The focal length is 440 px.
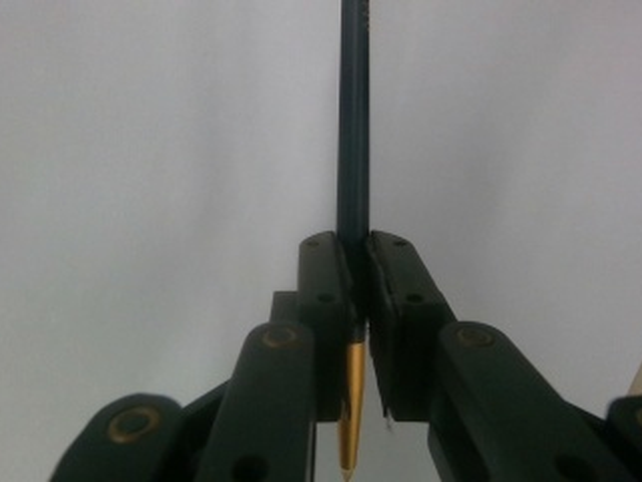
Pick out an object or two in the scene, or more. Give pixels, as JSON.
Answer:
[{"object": "dark pencil", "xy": [352, 121]}]

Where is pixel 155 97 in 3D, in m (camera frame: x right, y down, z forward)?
(-0.055, -0.048, 0.144)

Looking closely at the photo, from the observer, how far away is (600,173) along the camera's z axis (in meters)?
0.168

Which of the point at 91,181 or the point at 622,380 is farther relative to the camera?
the point at 622,380

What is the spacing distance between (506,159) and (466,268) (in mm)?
43

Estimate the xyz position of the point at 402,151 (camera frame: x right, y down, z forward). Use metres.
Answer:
(0.029, -0.032, 0.156)

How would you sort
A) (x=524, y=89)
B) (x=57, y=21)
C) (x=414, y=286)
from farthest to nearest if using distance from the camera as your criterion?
1. (x=524, y=89)
2. (x=57, y=21)
3. (x=414, y=286)

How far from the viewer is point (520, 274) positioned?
16.6 cm

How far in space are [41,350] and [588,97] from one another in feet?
0.710

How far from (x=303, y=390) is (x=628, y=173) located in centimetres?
17.0

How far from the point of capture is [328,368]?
0.075 metres

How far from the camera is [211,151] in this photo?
147mm

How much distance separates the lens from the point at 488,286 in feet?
0.541

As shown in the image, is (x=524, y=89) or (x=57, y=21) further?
(x=524, y=89)

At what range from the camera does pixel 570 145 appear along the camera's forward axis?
0.165 meters

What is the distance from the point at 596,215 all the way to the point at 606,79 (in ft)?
0.168

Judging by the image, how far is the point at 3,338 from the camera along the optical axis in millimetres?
143

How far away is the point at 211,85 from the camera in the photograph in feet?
0.478
